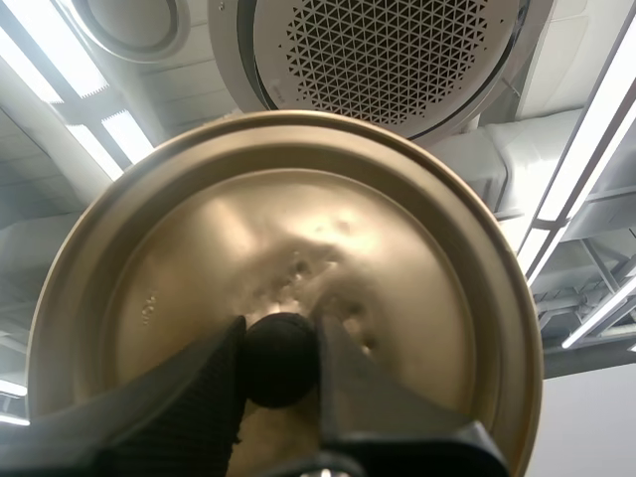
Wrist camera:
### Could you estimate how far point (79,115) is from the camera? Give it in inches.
46.2 inches.

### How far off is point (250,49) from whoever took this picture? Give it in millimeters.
1079 millimeters.

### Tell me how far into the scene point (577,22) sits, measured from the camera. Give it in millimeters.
1564 millimeters.

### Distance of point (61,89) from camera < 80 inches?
Yes.

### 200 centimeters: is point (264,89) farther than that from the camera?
No.

